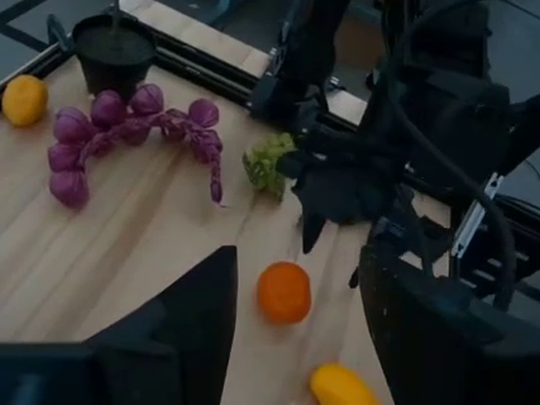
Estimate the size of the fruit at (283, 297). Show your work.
Actual span: about 7.3 cm
Edges: (283, 262), (283, 323)
Apparent span = 323 - 262 = 61 px
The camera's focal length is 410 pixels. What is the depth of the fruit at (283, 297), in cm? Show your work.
Depth = focal length * actual span / apparent span = 410 * 7.3 / 61 = 49.1 cm
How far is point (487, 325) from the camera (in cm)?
6.5
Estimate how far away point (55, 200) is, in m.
0.534
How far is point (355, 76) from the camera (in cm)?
252.1
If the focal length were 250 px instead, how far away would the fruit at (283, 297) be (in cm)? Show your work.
Depth = focal length * actual span / apparent span = 250 * 7.3 / 61 = 29.9 cm
